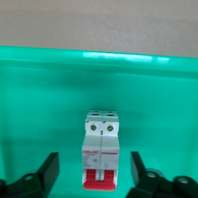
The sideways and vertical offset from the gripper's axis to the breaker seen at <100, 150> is 6mm right and 13mm up.
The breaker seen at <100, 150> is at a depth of 152mm.
